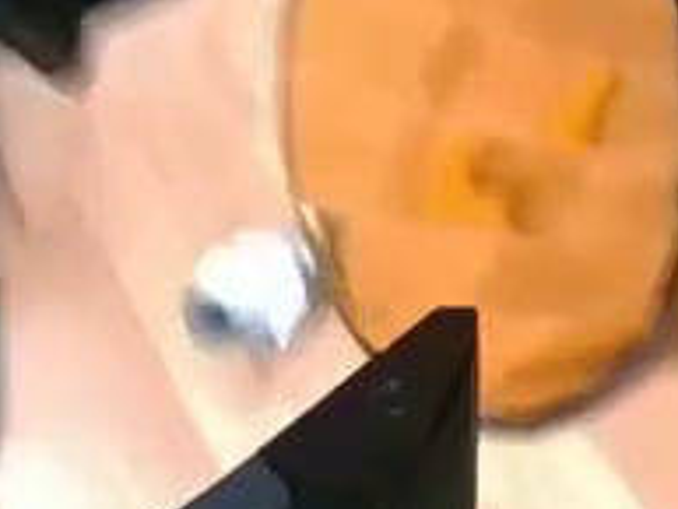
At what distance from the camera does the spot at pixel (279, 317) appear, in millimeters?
Somewhere near 440 mm.
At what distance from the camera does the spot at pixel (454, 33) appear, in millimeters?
Somewhere near 174 mm.
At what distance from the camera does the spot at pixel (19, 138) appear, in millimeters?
Somewhere near 592 mm.
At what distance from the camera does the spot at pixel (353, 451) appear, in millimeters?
Somewhere near 75 mm.
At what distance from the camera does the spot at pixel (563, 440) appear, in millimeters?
Somewhere near 366 mm.
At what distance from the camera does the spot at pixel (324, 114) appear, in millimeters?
Somewhere near 177 mm.
